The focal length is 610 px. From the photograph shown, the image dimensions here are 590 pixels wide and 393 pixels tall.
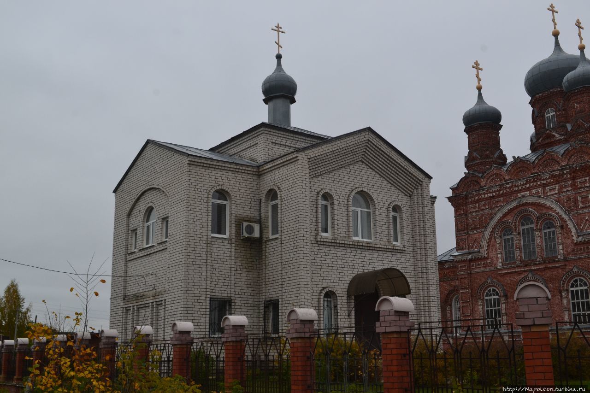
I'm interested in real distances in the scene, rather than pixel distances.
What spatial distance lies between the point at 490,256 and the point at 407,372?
70.0ft

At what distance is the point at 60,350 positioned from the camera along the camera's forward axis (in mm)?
7227

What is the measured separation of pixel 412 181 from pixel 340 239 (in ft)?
9.67

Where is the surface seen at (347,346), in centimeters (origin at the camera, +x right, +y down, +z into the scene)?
(94, 267, 1086)

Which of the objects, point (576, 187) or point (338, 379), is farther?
point (576, 187)

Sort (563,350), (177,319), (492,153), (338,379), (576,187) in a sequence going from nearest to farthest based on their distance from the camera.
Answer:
(563,350) → (338,379) → (177,319) → (576,187) → (492,153)

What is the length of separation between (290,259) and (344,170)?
2735mm

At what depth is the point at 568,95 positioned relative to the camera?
27.1m

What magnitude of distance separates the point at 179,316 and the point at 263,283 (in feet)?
6.98

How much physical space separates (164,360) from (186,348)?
130cm

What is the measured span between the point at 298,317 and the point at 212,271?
615 cm

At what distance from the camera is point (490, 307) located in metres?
26.4

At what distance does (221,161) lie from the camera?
14117 millimetres

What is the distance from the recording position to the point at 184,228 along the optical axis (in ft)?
43.8

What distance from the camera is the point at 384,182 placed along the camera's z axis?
50.5ft

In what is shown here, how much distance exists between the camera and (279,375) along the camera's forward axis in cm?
834

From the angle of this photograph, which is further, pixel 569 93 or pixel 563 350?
pixel 569 93

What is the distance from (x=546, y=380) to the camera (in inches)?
223

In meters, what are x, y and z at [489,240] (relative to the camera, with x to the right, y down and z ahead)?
(8.48, 1.91, 26.61)

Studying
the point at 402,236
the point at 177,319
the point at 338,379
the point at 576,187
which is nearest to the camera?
the point at 338,379

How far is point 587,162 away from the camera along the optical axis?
23.4 metres

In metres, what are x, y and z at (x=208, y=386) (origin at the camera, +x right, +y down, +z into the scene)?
(-1.38, 3.03, 9.73)
